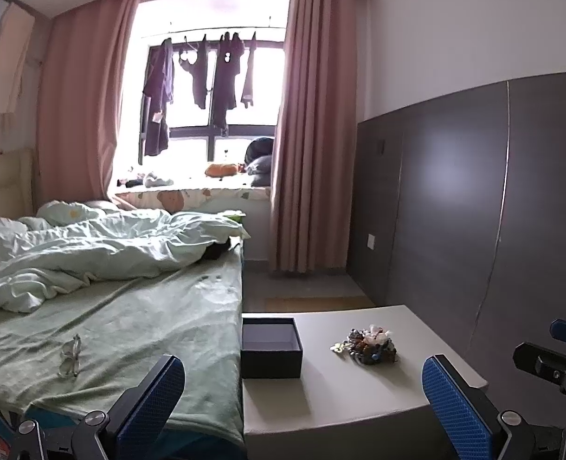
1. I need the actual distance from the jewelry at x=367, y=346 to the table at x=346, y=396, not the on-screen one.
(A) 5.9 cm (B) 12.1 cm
(B) 12.1 cm
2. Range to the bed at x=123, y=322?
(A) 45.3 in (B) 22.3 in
(B) 22.3 in
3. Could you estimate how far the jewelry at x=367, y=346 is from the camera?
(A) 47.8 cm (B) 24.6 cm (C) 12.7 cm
(A) 47.8 cm
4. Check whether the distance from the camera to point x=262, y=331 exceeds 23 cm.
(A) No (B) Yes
(B) Yes
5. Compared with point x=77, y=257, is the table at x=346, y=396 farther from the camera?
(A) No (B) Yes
(A) No
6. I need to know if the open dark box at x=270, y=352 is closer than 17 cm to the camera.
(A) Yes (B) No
(B) No
